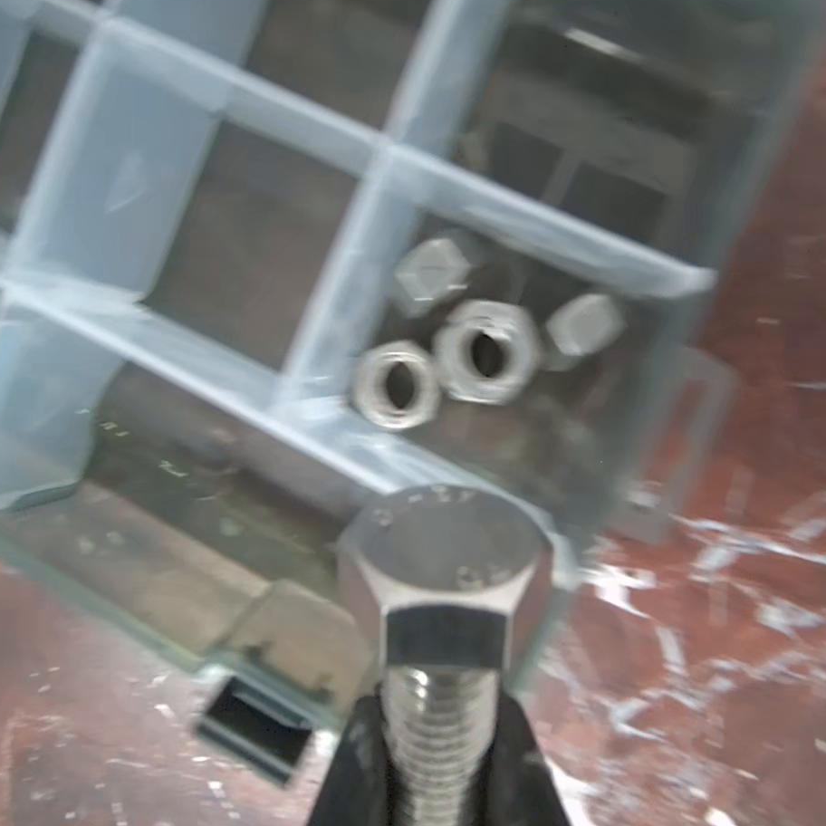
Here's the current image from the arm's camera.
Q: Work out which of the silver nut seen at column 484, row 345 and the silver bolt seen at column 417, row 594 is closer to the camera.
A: The silver bolt
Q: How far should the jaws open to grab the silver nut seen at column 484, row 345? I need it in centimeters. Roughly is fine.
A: Roughly 3 cm
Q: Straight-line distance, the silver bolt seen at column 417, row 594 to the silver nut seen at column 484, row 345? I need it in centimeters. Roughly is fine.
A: Roughly 11 cm
